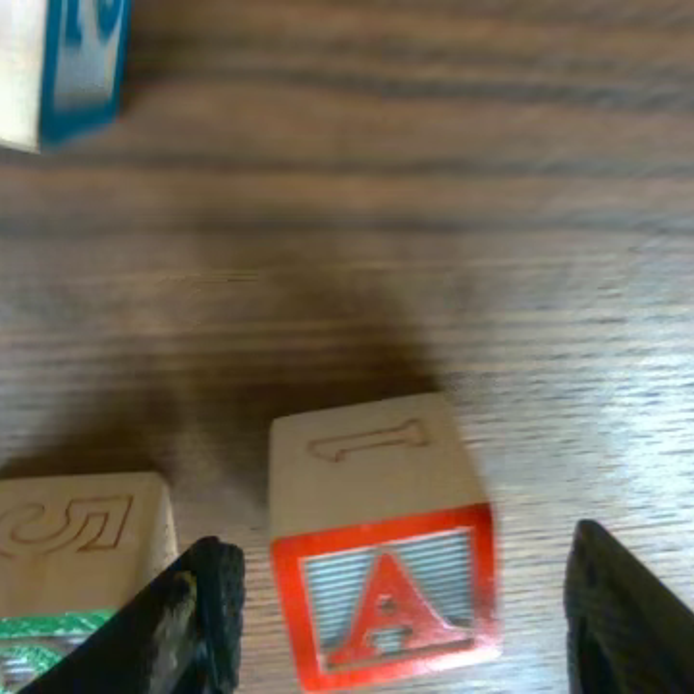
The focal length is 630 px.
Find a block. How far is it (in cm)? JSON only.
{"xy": [384, 561], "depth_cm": 8.3}
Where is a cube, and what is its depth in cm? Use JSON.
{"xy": [58, 542], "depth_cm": 9.0}
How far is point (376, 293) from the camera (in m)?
0.098
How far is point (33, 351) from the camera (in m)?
0.095
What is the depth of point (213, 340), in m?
0.098
